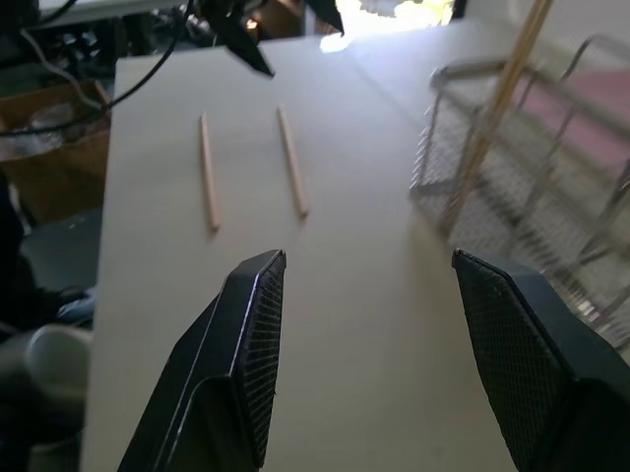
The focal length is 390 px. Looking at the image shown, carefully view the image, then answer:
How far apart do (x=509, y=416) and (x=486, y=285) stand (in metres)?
0.025

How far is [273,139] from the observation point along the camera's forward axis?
0.489m

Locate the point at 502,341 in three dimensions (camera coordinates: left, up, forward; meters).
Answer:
(-0.037, -0.020, 0.073)

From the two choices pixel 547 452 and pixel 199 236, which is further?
pixel 199 236

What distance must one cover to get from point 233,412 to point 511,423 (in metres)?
0.050

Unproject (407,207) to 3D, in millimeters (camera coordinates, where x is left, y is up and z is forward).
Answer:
(-100, 29, 400)

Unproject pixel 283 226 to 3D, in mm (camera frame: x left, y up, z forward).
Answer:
(26, 9, 383)

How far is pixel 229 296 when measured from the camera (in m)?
0.074

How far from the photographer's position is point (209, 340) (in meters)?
0.065

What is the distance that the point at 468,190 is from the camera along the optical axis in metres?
0.319

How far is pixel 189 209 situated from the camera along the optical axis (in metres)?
0.400

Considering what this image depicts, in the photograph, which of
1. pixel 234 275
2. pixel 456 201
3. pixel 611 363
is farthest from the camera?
pixel 456 201

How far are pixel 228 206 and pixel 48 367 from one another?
256mm

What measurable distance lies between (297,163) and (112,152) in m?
0.227

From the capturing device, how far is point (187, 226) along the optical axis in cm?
38.4

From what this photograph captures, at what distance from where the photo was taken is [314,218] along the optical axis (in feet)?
1.280

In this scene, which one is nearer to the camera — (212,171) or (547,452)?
(547,452)

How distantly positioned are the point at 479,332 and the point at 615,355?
27 mm

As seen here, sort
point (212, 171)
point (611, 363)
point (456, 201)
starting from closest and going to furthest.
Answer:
point (611, 363), point (456, 201), point (212, 171)

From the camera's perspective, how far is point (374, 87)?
1.943 feet

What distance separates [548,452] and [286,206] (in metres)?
0.353

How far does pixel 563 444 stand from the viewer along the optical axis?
60 millimetres

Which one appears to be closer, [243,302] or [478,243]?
[243,302]
